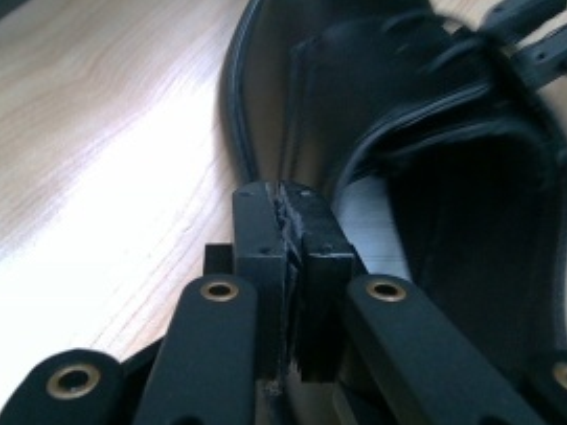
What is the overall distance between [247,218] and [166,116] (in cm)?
13.5

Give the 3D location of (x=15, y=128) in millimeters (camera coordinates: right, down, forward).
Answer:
(-114, -36, 181)

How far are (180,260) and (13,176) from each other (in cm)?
7.7

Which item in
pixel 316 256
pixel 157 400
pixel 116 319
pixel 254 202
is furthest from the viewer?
pixel 116 319

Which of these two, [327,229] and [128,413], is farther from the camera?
[327,229]

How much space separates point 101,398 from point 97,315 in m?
0.127

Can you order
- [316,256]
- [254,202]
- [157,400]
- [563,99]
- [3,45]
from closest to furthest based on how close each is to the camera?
1. [157,400]
2. [316,256]
3. [254,202]
4. [3,45]
5. [563,99]

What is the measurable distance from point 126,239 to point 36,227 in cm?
3.6

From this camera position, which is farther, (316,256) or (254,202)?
(254,202)

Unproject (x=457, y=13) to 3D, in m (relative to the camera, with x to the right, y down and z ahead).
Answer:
(0.116, -0.135, 0.322)

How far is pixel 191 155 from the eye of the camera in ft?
0.685

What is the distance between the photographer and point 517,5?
221 millimetres

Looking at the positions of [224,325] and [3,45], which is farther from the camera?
[3,45]

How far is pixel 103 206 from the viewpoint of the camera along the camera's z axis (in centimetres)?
18.5

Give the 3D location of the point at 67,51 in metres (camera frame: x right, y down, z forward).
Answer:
(-0.102, -0.076, 0.203)

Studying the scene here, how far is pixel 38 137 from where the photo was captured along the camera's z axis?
18.4cm

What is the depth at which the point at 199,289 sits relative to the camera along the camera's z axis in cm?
7.5

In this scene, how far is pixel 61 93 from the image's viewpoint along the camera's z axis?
195mm

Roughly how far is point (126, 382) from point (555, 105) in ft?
1.134

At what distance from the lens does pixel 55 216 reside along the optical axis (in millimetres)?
176

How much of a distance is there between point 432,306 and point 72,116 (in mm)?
177

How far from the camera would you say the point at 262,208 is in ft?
0.326

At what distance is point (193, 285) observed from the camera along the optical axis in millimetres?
75
